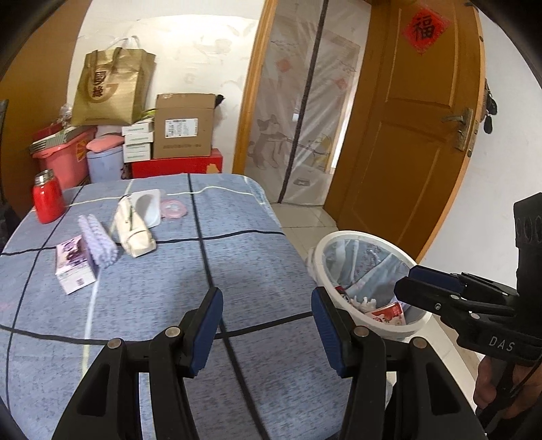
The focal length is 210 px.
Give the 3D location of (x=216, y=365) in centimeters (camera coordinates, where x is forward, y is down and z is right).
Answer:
(16.2, 11.8, -4.8)

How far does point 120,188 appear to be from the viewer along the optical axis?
1.304 ft

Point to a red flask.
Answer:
(47, 198)

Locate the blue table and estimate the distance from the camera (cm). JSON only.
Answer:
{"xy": [237, 264], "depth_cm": 28.0}

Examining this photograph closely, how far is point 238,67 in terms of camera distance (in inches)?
28.38

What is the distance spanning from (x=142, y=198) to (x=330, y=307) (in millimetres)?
309

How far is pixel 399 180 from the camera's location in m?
0.837

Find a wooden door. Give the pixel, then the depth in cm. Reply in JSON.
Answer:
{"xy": [417, 112], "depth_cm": 65.2}

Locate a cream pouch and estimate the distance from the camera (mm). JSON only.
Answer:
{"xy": [134, 230], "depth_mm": 233}

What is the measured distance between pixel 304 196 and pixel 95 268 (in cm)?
156.3

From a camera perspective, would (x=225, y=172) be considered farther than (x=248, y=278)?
Yes

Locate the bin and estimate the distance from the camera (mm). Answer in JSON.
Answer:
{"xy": [322, 250], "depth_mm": 339}

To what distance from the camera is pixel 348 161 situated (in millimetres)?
1349

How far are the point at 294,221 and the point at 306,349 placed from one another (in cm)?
130.1

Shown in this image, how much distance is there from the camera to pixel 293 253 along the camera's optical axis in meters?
0.327

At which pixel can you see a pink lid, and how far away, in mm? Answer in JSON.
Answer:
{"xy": [173, 208], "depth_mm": 325}

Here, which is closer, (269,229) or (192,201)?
(269,229)

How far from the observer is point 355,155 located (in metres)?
1.270

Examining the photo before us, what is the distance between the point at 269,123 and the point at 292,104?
208 mm

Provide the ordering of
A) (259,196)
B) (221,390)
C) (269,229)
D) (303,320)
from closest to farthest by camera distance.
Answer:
(221,390) → (303,320) → (269,229) → (259,196)

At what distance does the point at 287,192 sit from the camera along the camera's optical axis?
157.3 cm

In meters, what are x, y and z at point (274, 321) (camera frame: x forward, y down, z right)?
(0.214, 0.092, 0.007)

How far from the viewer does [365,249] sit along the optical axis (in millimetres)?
422
